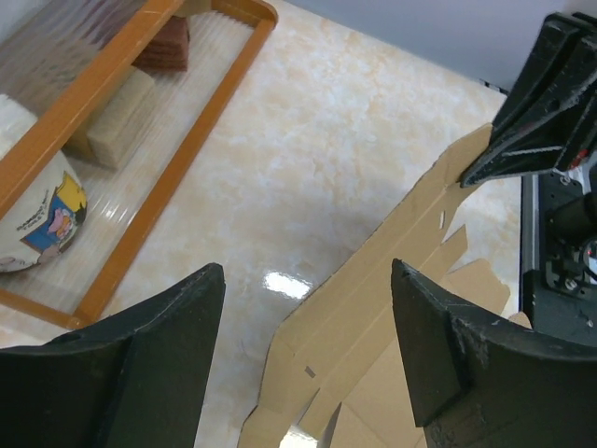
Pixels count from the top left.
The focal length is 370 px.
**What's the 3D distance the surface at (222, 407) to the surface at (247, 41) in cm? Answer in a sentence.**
The distance of the surface at (222, 407) from the surface at (247, 41) is about 48.8 cm.

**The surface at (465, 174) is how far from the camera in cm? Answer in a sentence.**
From where the picture was taken, the surface at (465, 174) is about 28.3 cm away.

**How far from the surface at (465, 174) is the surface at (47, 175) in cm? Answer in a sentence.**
The surface at (47, 175) and the surface at (465, 174) are 32.9 cm apart.

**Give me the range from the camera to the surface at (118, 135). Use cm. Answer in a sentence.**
From the lens, the surface at (118, 135) is about 36.8 cm away.

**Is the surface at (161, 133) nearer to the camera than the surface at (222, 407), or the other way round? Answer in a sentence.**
Between the surface at (161, 133) and the surface at (222, 407), the nearer to the camera turns out to be the surface at (222, 407).

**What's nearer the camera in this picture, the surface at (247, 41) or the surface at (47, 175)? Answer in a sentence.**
Comparing the surface at (247, 41) and the surface at (47, 175), the smaller distance from the camera belongs to the surface at (47, 175).

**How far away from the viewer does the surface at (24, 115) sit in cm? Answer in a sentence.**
In this image, the depth of the surface at (24, 115) is roughly 26.4 cm.

